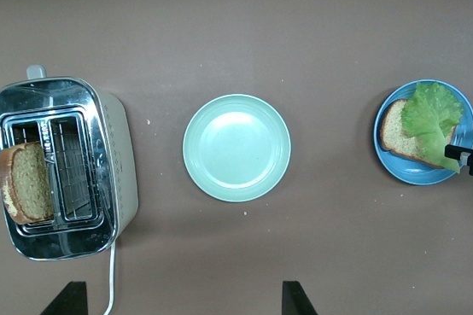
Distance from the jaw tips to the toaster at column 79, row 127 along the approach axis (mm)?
about 281 millimeters
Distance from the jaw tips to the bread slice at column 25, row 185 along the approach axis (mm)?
about 257 millimeters
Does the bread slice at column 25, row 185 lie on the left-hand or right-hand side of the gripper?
left
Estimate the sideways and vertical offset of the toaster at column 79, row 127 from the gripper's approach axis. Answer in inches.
left 6.2 inches, up 3.4 inches
